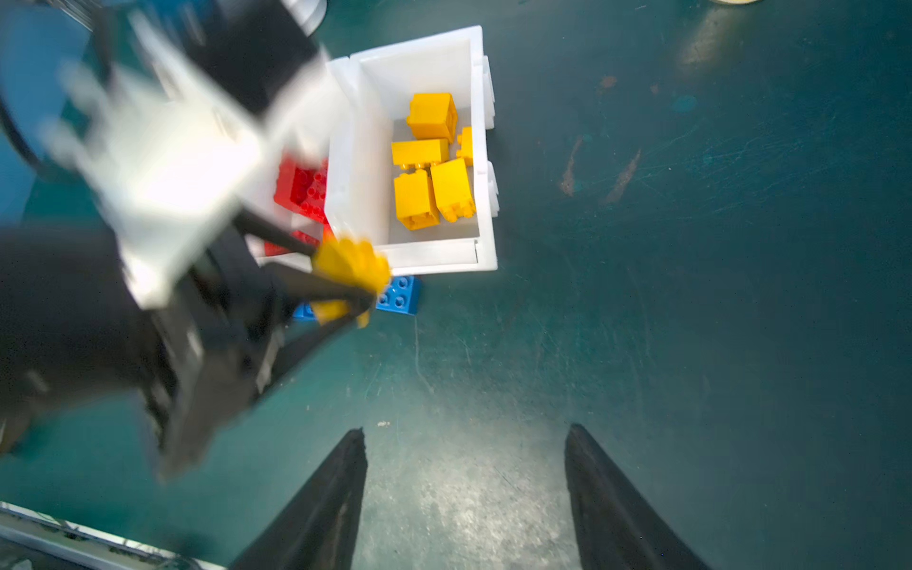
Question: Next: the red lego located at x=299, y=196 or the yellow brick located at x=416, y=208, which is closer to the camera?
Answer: The yellow brick.

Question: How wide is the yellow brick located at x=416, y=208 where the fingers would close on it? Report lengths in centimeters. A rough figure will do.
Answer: 4 cm.

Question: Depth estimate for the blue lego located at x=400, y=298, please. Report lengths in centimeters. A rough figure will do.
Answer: 28 cm.

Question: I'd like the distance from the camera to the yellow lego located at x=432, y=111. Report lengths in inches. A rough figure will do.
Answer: 12 in.

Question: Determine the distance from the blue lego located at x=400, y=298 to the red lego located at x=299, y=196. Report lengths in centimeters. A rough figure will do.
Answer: 16 cm.

